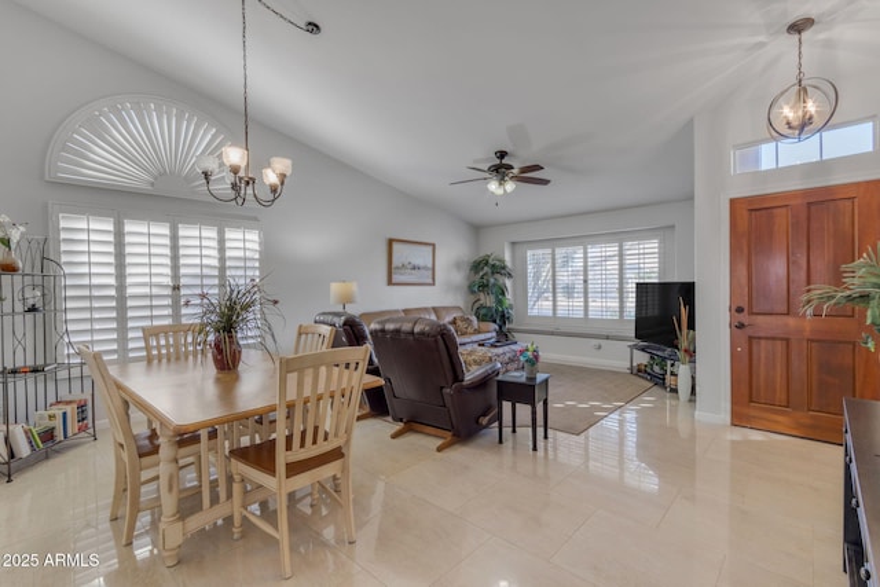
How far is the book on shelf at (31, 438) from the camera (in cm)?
315.0
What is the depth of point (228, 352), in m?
2.51
